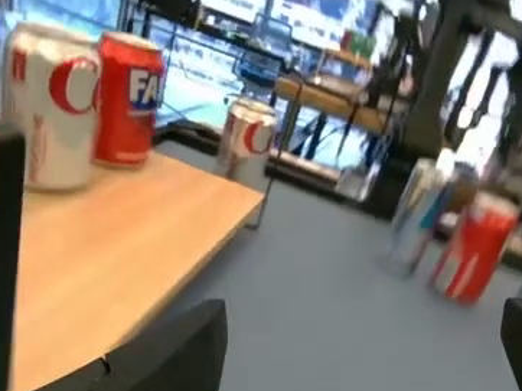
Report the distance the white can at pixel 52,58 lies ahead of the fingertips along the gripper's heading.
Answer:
26 cm.
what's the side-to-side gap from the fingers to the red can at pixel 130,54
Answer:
18 cm to the left.
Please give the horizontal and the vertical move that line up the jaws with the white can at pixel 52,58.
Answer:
20 cm to the left, 6 cm up.
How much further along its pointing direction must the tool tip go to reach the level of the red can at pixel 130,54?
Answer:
34 cm.
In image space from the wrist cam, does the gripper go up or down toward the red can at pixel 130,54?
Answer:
Up.
